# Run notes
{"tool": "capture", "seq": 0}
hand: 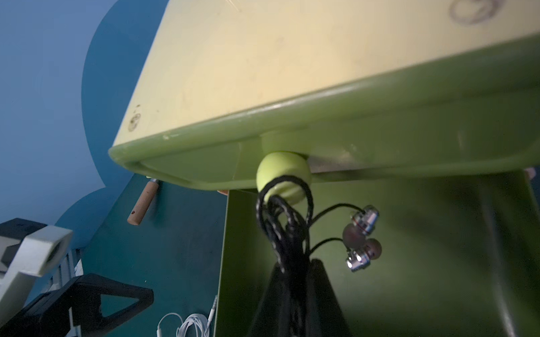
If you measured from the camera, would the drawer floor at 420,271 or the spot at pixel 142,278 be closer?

The drawer floor at 420,271

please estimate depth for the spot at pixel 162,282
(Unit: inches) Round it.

16 inches

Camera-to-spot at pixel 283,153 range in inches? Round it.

3 inches

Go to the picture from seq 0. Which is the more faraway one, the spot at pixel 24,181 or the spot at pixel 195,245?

The spot at pixel 24,181

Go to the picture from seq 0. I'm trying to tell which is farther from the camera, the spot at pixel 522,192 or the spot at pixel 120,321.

The spot at pixel 120,321

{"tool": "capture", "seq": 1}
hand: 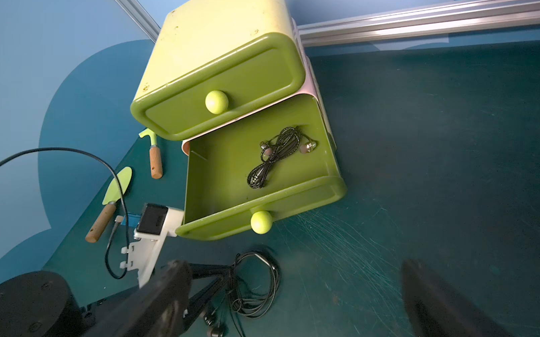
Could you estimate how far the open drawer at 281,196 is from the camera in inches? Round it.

9 inches

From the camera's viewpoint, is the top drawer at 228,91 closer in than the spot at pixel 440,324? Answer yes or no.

No

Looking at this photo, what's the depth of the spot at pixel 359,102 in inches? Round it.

16 inches

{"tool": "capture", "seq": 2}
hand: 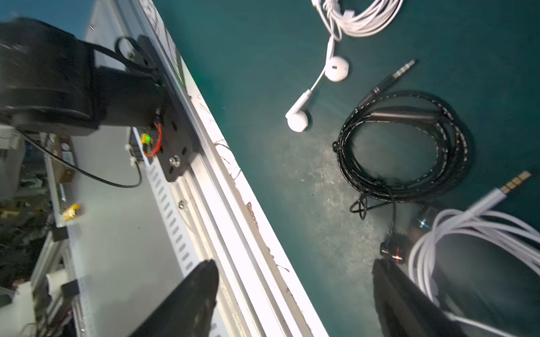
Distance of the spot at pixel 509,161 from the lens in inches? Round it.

4 inches

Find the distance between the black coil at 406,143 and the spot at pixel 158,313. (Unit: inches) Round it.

6 inches

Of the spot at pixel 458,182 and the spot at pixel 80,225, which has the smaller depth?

The spot at pixel 458,182

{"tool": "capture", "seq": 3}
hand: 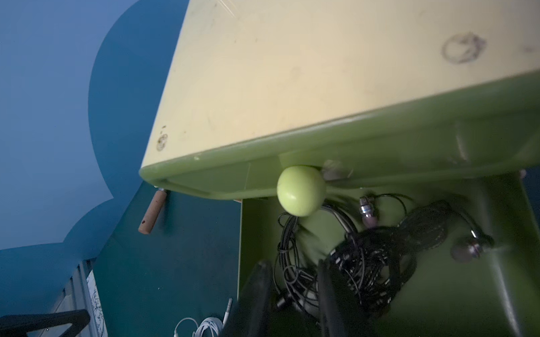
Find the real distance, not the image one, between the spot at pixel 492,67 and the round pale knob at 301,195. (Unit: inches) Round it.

3 inches

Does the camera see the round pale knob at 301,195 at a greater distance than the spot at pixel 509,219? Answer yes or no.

No

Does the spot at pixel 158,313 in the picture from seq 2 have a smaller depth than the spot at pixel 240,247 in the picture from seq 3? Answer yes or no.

Yes

